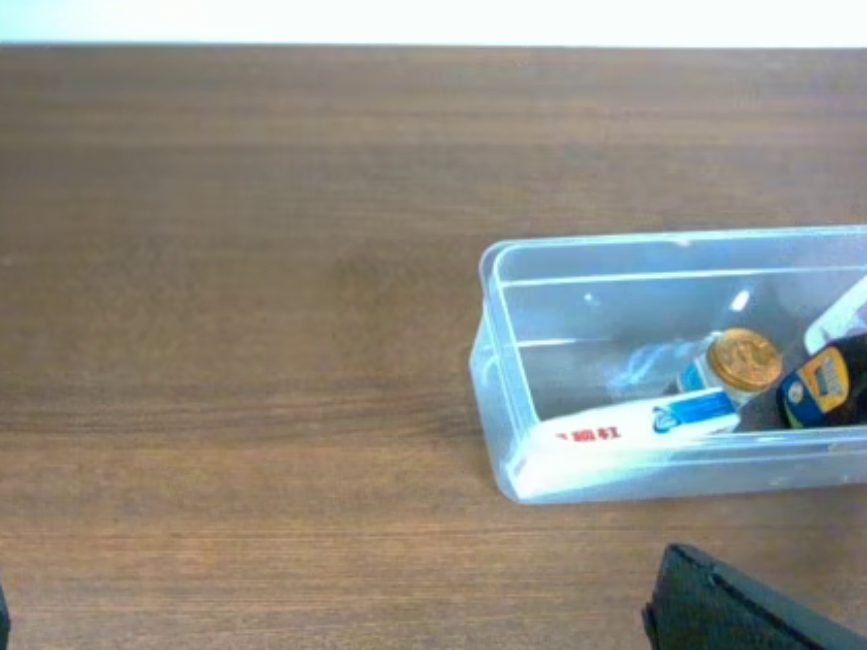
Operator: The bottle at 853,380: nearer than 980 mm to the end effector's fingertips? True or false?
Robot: true
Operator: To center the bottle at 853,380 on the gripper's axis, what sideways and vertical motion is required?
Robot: right by 293 mm and down by 109 mm
